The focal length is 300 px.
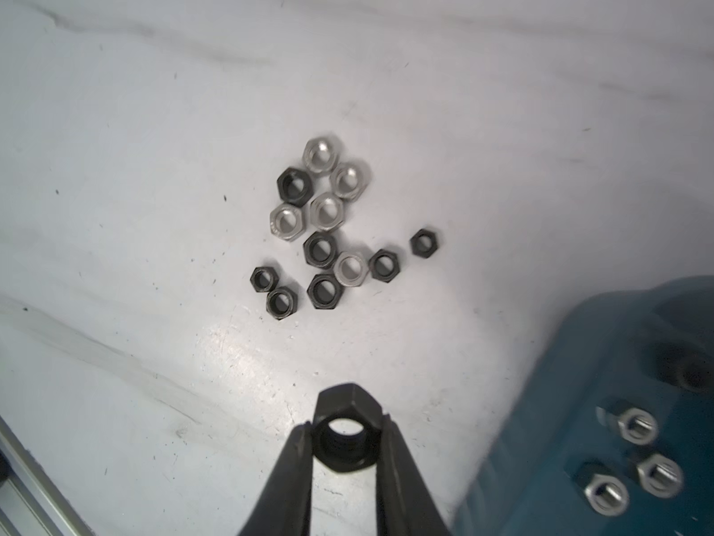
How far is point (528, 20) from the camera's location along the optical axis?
21.6 centimetres

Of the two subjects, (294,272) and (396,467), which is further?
(294,272)

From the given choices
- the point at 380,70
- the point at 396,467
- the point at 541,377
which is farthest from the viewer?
the point at 380,70

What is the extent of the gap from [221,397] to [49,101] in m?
0.264

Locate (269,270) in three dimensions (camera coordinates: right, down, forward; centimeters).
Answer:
(-6.4, 0.1, 21.7)

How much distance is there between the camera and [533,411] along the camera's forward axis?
7.54 inches

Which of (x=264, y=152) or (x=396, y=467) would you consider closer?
(x=396, y=467)

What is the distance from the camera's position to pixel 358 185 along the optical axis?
0.210 meters

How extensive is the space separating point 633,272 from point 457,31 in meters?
0.198

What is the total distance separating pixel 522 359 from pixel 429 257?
3.56 inches

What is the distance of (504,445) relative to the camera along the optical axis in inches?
8.04

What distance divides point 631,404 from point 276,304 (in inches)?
9.77

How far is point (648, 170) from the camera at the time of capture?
0.208 m

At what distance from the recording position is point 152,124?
23.1 cm

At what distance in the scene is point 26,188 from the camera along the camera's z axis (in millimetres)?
237

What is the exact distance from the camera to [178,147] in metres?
0.230

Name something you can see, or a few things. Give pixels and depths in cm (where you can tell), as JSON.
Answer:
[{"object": "black nut", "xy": [342, 448], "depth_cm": 9.2}, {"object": "worktop", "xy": [112, 162], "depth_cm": 23.3}, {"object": "storage box", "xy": [622, 320]}]

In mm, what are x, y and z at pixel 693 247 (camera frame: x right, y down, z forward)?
(223, -12, 205)
